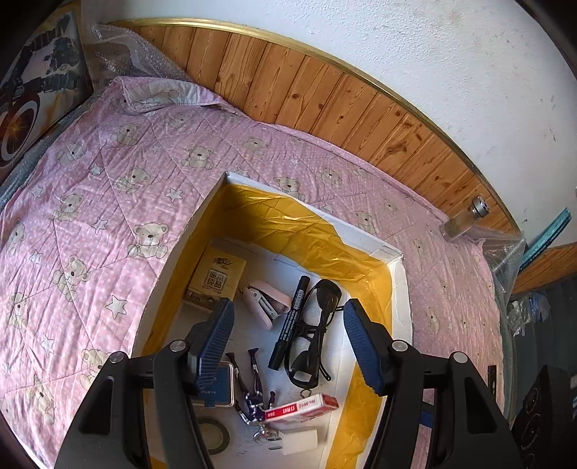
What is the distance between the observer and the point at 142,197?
280mm

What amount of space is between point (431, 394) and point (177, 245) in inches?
18.52

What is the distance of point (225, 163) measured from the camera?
14.78 inches

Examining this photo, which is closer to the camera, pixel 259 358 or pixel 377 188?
pixel 259 358

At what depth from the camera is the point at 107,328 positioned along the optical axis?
178 millimetres

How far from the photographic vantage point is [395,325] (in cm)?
21.0

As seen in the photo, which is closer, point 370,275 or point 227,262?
point 227,262

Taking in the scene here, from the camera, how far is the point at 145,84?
0.318 meters

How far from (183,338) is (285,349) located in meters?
0.120

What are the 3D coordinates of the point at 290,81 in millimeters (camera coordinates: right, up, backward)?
(4, 376, -410)

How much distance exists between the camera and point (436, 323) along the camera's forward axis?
1.245ft

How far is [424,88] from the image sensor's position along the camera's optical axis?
0.355m

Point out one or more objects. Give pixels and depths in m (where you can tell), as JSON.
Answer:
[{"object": "red staple box", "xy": [301, 411], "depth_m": 0.166}, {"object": "white eraser", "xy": [299, 440]}, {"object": "pink stapler", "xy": [267, 301], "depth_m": 0.273}, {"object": "black marker", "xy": [290, 321], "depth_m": 0.262}, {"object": "yellow tissue pack", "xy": [218, 276], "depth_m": 0.247}, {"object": "pink bear-print quilt", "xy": [119, 188], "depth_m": 0.270}]

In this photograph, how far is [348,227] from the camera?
23.7 centimetres

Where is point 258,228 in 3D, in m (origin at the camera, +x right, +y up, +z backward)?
(-0.036, 0.019, -0.262)

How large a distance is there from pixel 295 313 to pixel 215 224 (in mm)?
148

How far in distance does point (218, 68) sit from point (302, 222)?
46.0 centimetres

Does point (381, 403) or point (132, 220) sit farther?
point (132, 220)
